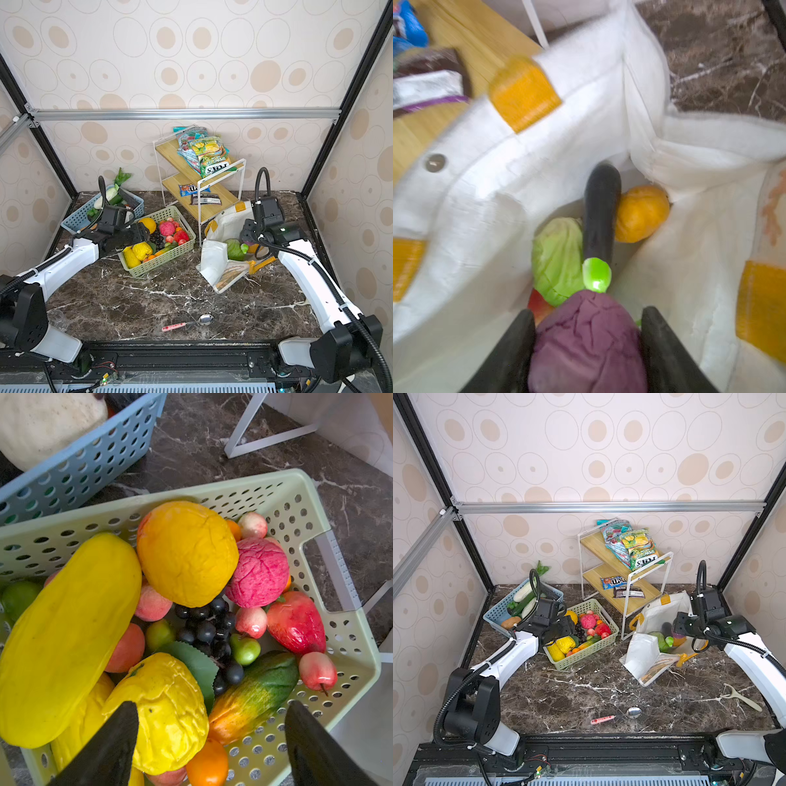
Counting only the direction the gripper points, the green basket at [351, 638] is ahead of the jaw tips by 12.1 cm.
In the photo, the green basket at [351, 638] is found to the right of the gripper.
